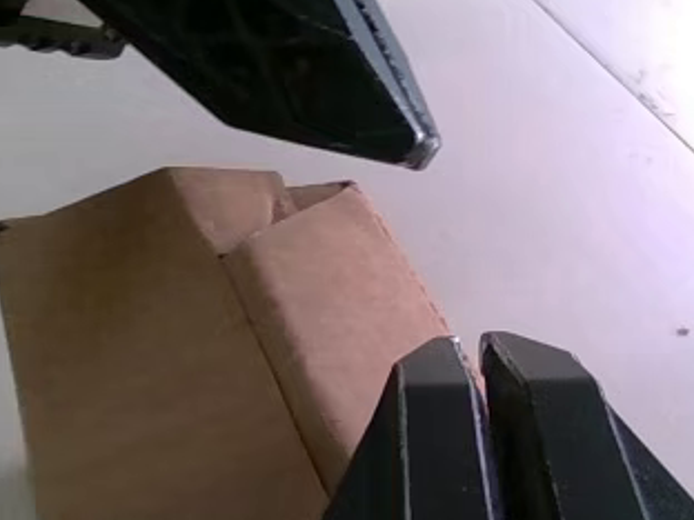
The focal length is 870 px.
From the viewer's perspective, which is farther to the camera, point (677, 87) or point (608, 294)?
point (677, 87)

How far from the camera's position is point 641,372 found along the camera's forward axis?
0.741 feet

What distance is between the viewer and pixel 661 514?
0.209 ft

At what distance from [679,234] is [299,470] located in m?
0.19

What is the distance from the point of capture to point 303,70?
12.9cm

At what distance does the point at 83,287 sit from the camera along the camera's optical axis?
0.463 ft

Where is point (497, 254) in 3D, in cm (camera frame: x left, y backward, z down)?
(-4.4, -25.4, -0.1)

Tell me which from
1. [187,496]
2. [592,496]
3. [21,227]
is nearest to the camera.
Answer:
[592,496]

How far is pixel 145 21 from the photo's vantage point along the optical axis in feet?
0.46

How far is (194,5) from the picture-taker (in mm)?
134

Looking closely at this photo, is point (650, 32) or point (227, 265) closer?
point (227, 265)

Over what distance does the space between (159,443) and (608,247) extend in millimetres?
178

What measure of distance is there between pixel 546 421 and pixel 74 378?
8.1cm

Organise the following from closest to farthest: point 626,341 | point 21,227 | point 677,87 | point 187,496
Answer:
point 187,496, point 21,227, point 626,341, point 677,87

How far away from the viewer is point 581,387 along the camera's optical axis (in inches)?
3.04

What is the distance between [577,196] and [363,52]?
0.17 m

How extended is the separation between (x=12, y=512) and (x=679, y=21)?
12.53 inches

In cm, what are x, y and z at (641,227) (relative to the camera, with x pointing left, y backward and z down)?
(-9.2, -26.9, -1.0)

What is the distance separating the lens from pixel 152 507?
114 mm

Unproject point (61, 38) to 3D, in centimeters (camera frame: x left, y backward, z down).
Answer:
(5.2, -16.5, -4.0)

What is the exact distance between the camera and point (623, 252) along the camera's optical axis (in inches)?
10.22

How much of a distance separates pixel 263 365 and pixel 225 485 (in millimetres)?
18
